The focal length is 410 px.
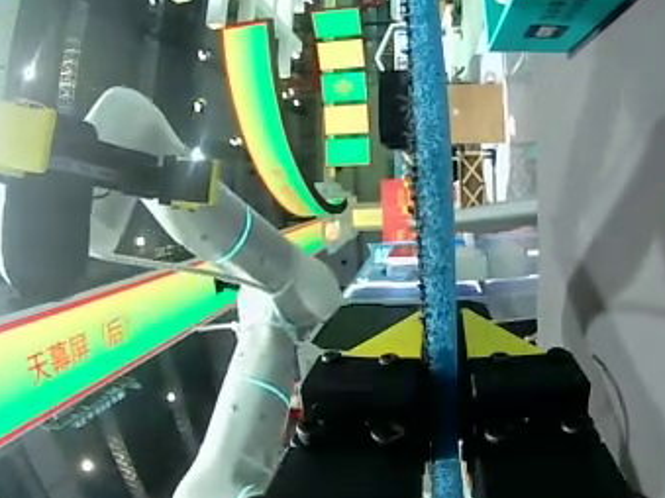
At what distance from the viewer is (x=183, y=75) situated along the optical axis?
6235mm

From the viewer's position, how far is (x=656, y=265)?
1.130 ft

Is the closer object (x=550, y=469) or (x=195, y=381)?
(x=550, y=469)

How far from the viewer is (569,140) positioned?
1.916 ft

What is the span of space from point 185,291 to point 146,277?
88.3 cm

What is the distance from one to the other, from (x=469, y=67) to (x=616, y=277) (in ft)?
20.867

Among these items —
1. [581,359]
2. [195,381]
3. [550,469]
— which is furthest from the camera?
[195,381]

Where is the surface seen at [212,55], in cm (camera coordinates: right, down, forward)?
(-234.0, -329.3, 677.9)

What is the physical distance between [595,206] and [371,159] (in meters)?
7.251

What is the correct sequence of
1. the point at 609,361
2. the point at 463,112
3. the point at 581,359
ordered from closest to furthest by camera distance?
the point at 609,361 < the point at 581,359 < the point at 463,112

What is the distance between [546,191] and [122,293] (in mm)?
5949

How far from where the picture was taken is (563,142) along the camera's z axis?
0.617 metres

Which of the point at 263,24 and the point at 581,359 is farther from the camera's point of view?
the point at 263,24

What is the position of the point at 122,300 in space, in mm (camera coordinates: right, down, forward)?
(-3073, 875, 5481)

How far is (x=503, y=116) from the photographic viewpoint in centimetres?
440.4

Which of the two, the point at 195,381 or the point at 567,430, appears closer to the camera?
the point at 567,430

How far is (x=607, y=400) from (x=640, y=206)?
29.9cm

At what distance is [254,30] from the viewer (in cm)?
652.6

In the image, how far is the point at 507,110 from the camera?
434.9 cm

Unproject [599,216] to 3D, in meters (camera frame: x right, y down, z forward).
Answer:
(0.367, -0.033, 0.494)

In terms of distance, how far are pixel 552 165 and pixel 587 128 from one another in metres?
0.202

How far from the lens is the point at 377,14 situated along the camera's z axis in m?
6.823

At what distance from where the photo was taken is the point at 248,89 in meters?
6.987
